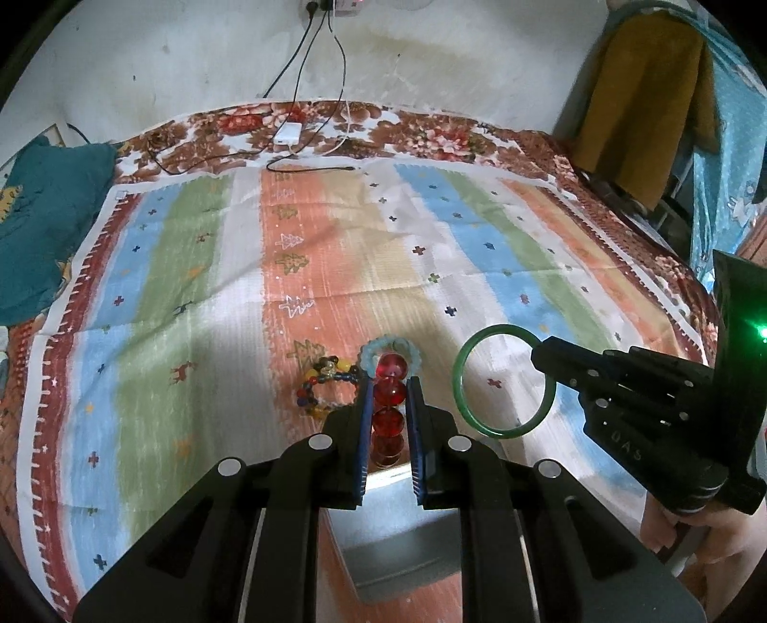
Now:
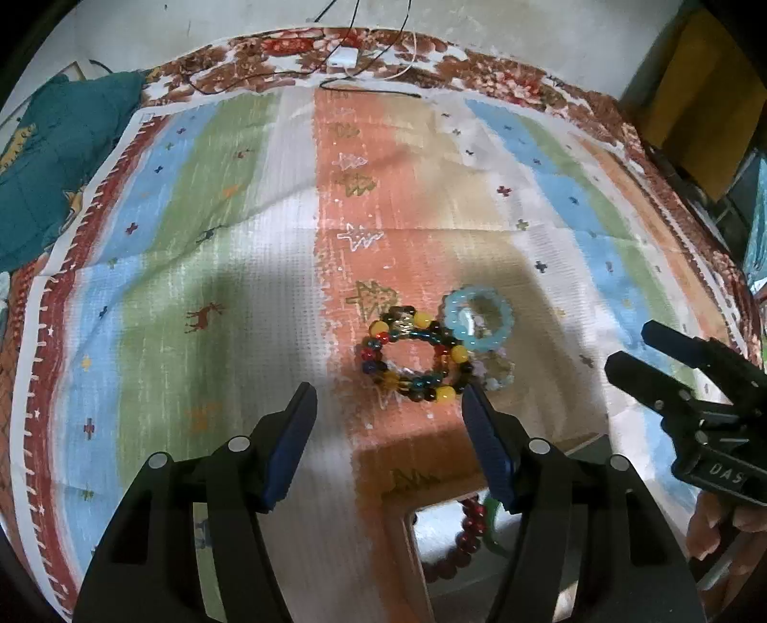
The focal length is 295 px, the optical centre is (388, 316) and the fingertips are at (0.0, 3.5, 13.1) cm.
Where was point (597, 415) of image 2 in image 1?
[509, 427]
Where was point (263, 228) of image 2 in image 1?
[222, 304]
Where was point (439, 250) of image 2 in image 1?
[358, 310]
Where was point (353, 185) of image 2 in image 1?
[290, 264]
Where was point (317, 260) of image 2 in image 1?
[264, 326]
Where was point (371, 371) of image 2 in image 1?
[306, 405]
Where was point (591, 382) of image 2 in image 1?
[500, 400]
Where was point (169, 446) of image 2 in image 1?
[162, 469]
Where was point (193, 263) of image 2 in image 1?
[172, 332]
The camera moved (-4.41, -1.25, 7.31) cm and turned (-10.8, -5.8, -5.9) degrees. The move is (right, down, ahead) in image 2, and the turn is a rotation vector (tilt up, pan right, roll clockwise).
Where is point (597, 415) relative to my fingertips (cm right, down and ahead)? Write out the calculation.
Match in image 1: (509, 427)
Lens distortion: too large to triangulate
Depth ≈ 20.7 cm
Right of the camera ≈ 18.9 cm
Down from the camera ≈ 9.0 cm
Offset = (right, down, depth) - fingertips = (18.9, 9.0, 20.7) - (0.0, 3.5, 13.1) = (18.9, 5.5, 7.6) cm
If I closed now, would that point be between the fingertips? no
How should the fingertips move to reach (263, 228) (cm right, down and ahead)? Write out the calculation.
Match in image 1: (222, 304)
Lens distortion: too large to triangulate
Depth ≈ 24.1 cm
Right of the camera ≈ -11.3 cm
Down from the camera ≈ -8.0 cm
Offset = (right, down, depth) - fingertips = (-11.3, -8.0, 24.1) - (0.0, 3.5, 13.1) = (-11.3, -11.5, 11.0) cm
If I closed now, would that point be between the fingertips? no
